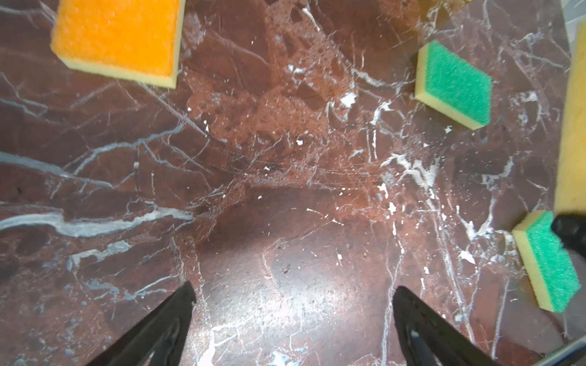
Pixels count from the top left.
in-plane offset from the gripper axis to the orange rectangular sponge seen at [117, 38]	left: 124 mm, up: 108 mm
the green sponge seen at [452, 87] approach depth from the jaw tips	220 mm
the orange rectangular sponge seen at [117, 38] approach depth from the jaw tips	111 mm
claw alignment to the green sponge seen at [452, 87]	right: 204 mm, up: 72 mm
